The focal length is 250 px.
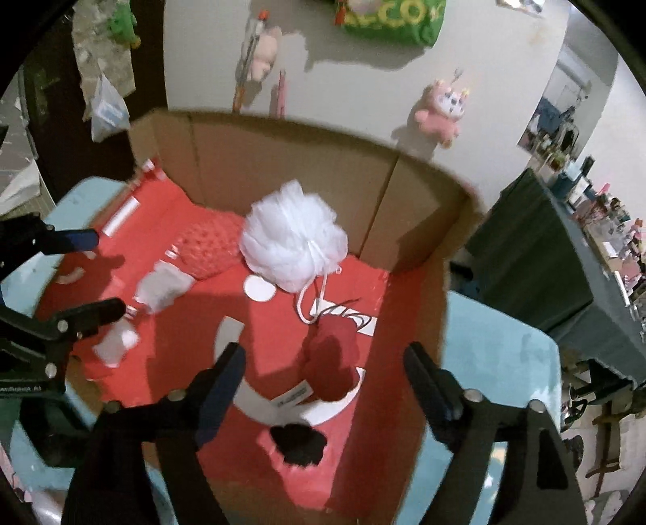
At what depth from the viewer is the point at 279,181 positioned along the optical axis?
0.23m

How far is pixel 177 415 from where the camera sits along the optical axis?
0.188 feet

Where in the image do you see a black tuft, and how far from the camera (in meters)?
[298,442], 0.144 meters

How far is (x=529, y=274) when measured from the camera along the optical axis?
1.934 feet

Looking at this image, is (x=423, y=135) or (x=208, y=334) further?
(x=423, y=135)

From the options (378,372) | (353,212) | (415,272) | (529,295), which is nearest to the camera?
(378,372)

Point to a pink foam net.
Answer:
[212,246]

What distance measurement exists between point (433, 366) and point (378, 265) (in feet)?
0.65

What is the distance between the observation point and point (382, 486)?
125mm

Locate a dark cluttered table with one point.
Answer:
(537, 258)

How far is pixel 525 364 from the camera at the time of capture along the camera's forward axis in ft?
0.79

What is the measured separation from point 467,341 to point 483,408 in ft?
0.74

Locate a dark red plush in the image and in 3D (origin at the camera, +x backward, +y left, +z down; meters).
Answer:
[332,357], at (-0.189, -0.007, 0.061)

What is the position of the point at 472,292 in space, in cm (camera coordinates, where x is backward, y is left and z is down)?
(-95.2, -65.5, 5.4)

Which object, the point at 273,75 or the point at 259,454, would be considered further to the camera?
the point at 273,75

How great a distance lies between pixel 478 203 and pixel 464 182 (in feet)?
0.07

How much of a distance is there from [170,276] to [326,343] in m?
0.17

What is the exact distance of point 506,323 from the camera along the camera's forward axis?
10.74 inches

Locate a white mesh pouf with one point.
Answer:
(292, 242)

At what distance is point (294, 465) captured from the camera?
14.4 centimetres

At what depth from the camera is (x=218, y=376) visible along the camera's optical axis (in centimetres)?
7.9

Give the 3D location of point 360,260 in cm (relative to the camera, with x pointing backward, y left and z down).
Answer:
(-27.9, -4.2, -2.2)
